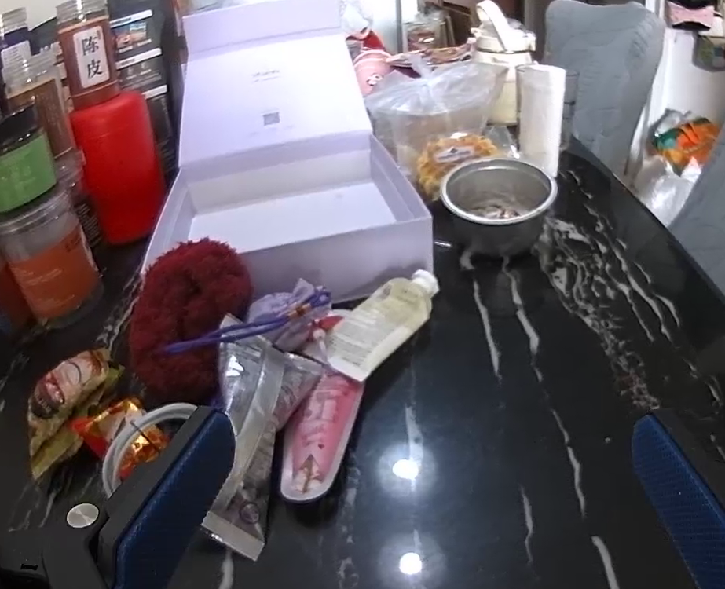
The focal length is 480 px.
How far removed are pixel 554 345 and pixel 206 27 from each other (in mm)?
593

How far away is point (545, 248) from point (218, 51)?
0.507m

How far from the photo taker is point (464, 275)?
1.265 ft

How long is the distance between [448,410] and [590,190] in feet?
1.146

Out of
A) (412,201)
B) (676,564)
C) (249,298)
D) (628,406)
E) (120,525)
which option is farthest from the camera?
(412,201)

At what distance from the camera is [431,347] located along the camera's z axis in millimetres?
322

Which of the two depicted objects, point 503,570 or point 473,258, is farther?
point 473,258

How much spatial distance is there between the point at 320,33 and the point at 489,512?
0.623m

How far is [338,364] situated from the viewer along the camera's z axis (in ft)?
0.972

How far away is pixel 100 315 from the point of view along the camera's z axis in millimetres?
392

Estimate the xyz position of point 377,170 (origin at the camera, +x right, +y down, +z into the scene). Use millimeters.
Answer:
(14, -133, 507)

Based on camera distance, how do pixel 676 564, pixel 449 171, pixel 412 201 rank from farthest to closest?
pixel 449 171 → pixel 412 201 → pixel 676 564

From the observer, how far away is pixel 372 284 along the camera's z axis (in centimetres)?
37.0

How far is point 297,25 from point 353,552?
25.11 inches

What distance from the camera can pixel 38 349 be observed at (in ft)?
1.186

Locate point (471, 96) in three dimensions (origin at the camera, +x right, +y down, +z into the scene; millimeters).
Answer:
(117, -219, 494)

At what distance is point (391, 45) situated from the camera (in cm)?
112.9

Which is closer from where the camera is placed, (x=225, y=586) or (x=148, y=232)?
(x=225, y=586)

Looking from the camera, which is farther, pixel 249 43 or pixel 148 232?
pixel 249 43

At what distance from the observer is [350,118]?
1.733 ft

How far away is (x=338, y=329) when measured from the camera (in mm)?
321

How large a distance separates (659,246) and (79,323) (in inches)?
21.17

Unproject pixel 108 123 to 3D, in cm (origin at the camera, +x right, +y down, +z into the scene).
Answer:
(-26.4, -16.5, 42.1)
